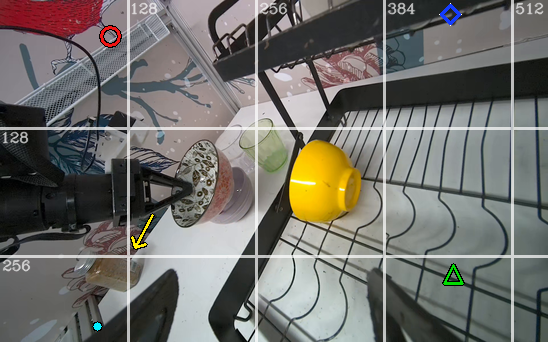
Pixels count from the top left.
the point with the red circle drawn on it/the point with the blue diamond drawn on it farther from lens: point with the red circle drawn on it
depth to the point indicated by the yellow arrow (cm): 59.4
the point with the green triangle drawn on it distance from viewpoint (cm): 19.3
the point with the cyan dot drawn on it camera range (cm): 43.3
